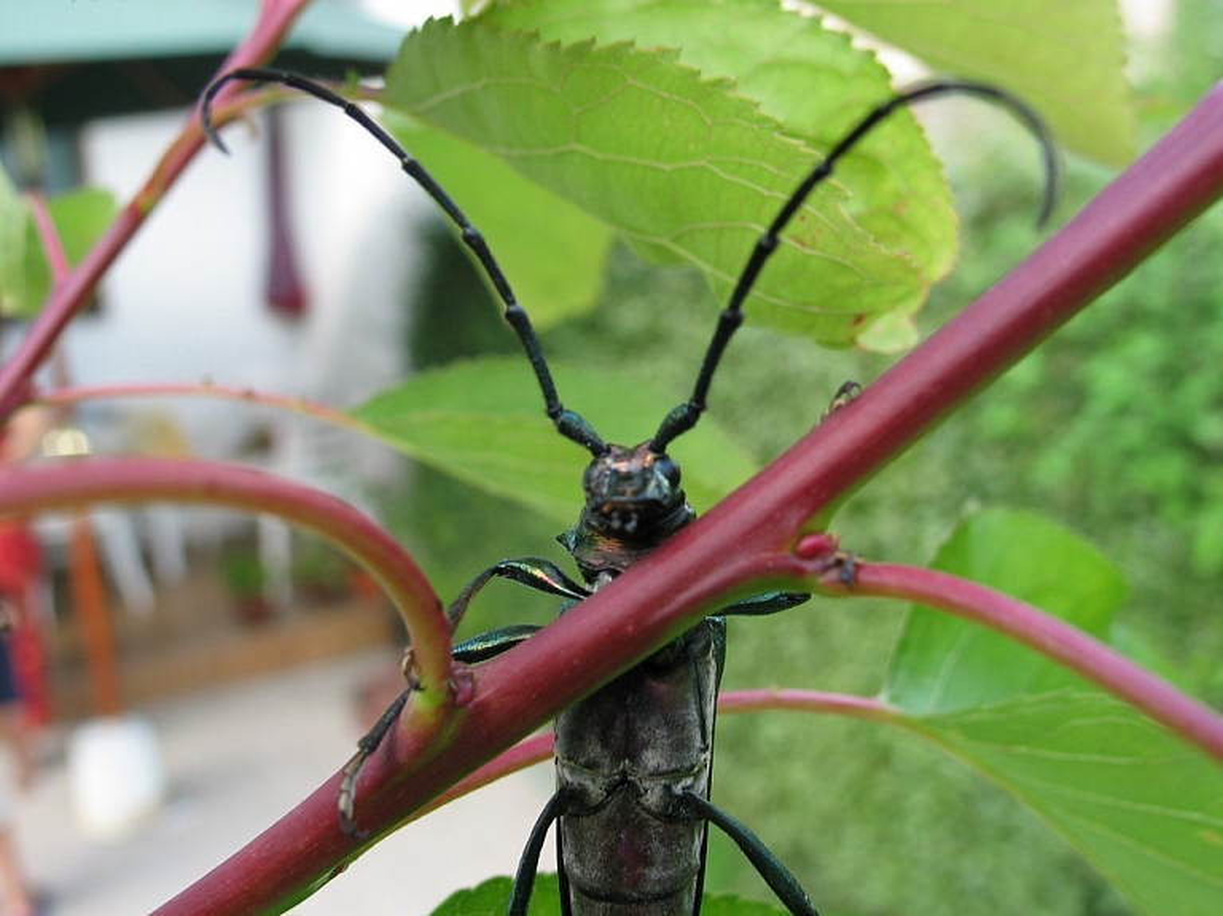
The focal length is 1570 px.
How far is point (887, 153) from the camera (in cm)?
7.3
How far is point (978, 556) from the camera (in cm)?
9.1
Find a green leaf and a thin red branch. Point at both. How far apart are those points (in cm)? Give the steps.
Green leaf: pixel (663, 168), depth ≈ 6.6 cm
Thin red branch: pixel (204, 392), depth ≈ 8.9 cm
Difference across the image ≈ 2.7 cm
Depth difference = 8.9 - 6.6 = 2.3 cm
Distance = √(difference across the image² + depth difference²) = √(2.7² + 2.3²) = 3.5 cm
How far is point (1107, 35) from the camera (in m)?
0.080
